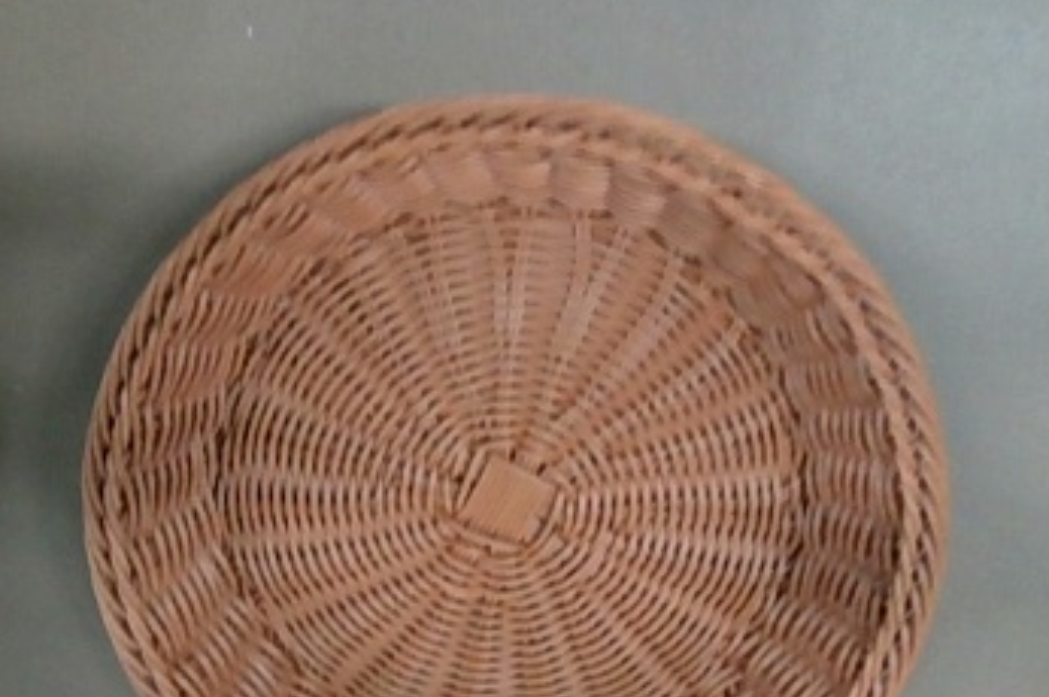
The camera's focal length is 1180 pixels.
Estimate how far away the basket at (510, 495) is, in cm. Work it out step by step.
Real span ≈ 28.8 cm
Edge pixels: (86, 500), (944, 500)
Span in pixels = 944 - 86 = 858 px
Distance from the camera = focal length · real span / span in pixels = 1180 · 28.8 / 858 = 39.6 cm
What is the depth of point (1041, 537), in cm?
44.4
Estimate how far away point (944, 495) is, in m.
0.384
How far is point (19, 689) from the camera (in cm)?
48.8
